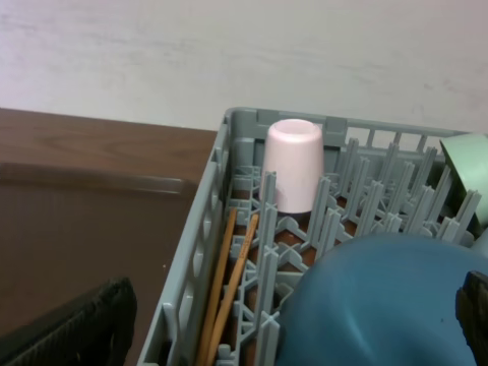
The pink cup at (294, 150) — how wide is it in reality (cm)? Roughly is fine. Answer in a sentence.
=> The physical width of the pink cup at (294, 150) comes out to 6 centimeters.
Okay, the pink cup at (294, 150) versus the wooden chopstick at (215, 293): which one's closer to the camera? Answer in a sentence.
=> Depth-wise, of the pink cup at (294, 150) and the wooden chopstick at (215, 293), the nearer is the wooden chopstick.
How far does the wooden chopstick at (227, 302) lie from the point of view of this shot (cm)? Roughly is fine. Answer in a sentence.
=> Along the camera's viewing axis, the wooden chopstick at (227, 302) is 27 centimeters out.
